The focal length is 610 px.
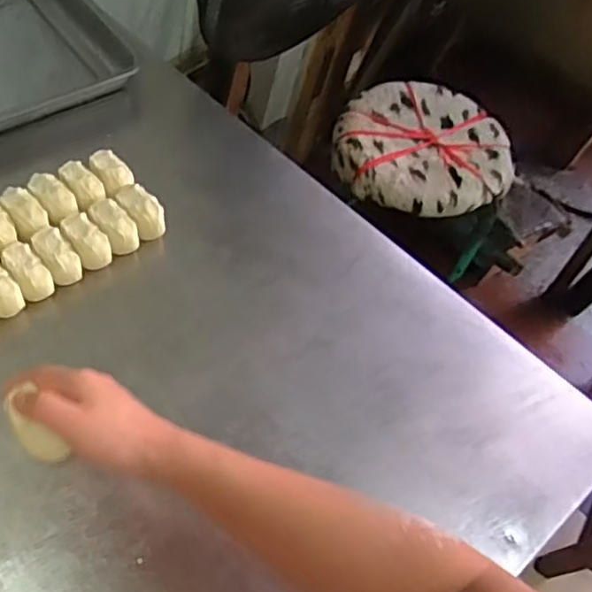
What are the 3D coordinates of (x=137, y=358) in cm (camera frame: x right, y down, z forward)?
(-18.0, 7.2, 66.2)

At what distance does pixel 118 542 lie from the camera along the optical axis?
20.96 inches

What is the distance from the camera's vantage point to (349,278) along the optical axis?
0.788m

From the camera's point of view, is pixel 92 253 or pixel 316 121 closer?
pixel 92 253

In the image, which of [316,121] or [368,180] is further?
[316,121]

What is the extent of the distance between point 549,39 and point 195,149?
3.544 feet

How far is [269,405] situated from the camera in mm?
656

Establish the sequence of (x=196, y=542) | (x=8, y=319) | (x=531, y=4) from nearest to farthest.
(x=196, y=542) < (x=8, y=319) < (x=531, y=4)

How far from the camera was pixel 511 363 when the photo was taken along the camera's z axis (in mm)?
764

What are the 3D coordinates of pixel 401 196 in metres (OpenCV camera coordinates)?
(0.165, -0.160, 1.164)

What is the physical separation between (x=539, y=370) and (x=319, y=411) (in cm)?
26.3

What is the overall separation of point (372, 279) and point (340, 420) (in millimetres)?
199

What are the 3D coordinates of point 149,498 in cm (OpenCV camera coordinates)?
(-14.4, 20.0, 56.3)

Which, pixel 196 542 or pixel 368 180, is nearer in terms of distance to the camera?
pixel 196 542

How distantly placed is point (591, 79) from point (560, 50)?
0.311 feet

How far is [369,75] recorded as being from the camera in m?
1.794

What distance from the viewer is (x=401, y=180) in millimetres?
1171

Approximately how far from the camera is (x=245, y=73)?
1.166 metres

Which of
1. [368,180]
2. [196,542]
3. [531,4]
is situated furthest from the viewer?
[531,4]

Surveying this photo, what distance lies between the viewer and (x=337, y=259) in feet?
2.640

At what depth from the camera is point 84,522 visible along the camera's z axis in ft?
1.753

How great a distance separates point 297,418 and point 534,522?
0.861 feet

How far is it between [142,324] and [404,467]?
0.330 meters
